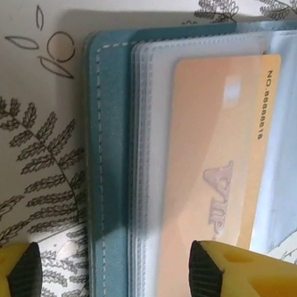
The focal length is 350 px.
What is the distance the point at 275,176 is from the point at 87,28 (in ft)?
0.344

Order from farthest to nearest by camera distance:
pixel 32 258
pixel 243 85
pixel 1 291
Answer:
pixel 243 85
pixel 32 258
pixel 1 291

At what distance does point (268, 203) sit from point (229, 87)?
68mm

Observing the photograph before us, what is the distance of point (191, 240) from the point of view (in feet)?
0.399

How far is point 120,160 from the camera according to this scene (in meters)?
0.093

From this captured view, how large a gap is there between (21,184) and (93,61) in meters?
0.035

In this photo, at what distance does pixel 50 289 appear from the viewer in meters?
0.102

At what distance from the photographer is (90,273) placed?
0.106 m

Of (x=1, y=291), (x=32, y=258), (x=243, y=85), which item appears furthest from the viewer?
(x=243, y=85)

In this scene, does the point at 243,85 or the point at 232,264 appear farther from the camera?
the point at 243,85

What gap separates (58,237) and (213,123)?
58mm

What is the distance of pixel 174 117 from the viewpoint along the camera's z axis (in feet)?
0.319

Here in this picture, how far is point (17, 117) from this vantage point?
7.9 centimetres

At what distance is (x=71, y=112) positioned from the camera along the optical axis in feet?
0.289

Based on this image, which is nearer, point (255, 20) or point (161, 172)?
point (161, 172)

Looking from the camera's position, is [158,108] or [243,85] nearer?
[158,108]

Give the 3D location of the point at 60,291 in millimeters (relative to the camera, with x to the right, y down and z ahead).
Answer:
(-27, 43, 105)

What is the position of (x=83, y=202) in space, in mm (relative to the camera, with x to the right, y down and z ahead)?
(-19, 16, 100)

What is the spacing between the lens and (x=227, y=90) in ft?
0.360

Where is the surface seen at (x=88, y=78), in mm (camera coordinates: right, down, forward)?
(-14, -17, 80)

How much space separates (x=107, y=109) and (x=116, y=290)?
0.059 metres

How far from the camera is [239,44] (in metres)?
0.107

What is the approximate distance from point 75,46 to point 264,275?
0.215 feet
